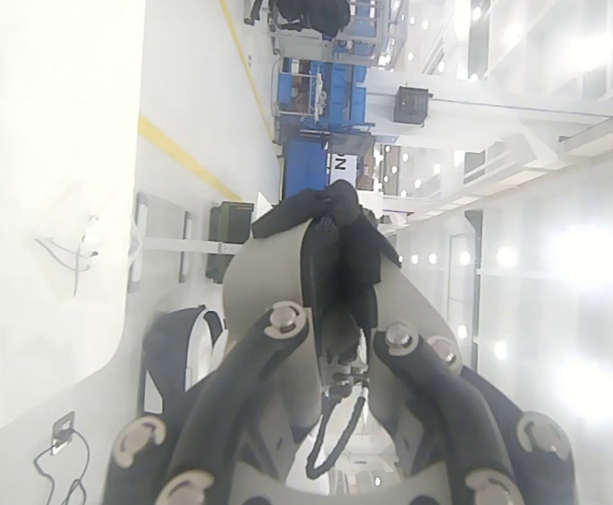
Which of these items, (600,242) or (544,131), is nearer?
(600,242)

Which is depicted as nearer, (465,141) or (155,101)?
(155,101)

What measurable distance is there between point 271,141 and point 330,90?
1205mm

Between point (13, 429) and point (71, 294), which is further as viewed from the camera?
point (13, 429)

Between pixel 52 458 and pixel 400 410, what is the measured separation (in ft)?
6.235

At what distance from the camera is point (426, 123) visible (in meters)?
6.114

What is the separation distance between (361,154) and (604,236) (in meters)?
3.702

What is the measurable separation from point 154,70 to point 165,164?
50.2 cm

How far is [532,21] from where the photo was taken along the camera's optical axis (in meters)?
5.536

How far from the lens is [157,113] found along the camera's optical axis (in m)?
2.230

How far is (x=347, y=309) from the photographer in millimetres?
124

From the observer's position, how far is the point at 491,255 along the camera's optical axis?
6243 millimetres

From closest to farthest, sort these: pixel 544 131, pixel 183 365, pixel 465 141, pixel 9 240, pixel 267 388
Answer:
pixel 267 388
pixel 9 240
pixel 183 365
pixel 544 131
pixel 465 141

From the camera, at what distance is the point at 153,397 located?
2.287m

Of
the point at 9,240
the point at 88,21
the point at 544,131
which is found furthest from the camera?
the point at 544,131

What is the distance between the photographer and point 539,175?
18.608 feet

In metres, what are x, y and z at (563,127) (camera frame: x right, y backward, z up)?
(3.780, -5.348, 1.835)

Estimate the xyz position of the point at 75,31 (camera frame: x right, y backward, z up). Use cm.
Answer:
(-22.9, -42.3, 22.4)

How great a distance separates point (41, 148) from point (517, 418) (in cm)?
44.1

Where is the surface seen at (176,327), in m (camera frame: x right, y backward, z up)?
(-0.669, -2.243, -0.394)

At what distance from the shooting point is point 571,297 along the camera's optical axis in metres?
4.765

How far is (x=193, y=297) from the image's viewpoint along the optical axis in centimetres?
306.2
